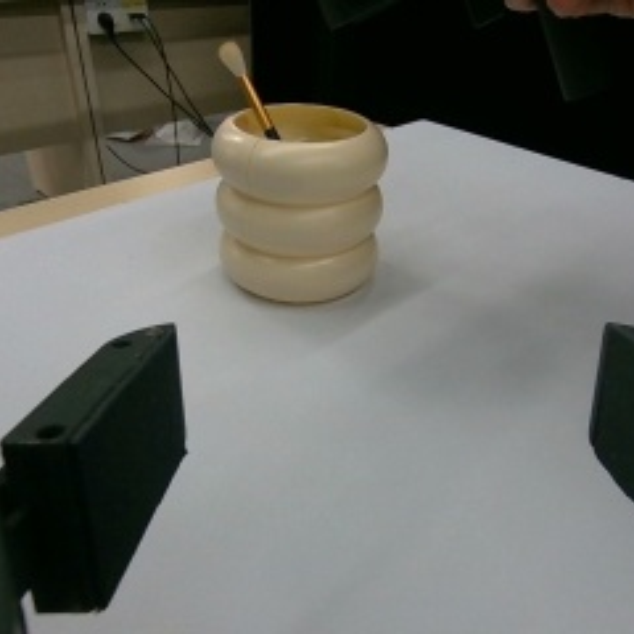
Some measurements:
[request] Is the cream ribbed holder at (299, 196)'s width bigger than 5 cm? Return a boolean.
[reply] True
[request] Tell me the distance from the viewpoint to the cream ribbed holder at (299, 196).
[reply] 30.8 cm
